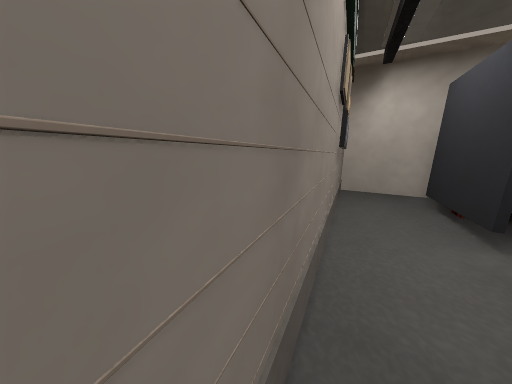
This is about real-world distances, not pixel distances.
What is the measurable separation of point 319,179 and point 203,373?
119.5 centimetres

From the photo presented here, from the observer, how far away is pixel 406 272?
1.67 m

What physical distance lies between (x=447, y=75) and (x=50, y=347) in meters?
6.54

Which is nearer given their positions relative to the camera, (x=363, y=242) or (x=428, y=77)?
(x=363, y=242)

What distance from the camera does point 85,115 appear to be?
13.7cm

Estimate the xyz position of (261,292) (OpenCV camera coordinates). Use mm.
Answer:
(15, 280, 510)

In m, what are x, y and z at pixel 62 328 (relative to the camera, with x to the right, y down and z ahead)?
(-0.147, 0.103, 0.139)

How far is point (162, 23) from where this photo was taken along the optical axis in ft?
0.59

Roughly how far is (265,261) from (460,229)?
368.5cm

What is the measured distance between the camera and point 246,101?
33.3cm

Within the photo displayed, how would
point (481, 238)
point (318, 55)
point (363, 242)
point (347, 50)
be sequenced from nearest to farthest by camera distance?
1. point (318, 55)
2. point (347, 50)
3. point (363, 242)
4. point (481, 238)

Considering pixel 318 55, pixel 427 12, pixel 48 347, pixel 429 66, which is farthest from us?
pixel 429 66

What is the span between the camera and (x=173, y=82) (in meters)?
0.20

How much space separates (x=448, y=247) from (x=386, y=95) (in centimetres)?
411.0

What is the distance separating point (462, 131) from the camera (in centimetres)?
291.2

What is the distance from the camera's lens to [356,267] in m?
1.74

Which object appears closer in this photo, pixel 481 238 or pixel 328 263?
pixel 328 263

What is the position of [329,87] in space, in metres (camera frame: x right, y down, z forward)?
(0.498, -0.709, 1.241)

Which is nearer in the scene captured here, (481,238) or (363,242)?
(363,242)

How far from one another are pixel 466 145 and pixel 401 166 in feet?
6.82

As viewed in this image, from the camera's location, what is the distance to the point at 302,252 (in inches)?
39.90

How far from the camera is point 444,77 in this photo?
4119 mm

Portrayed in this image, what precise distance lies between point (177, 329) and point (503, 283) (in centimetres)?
262.7
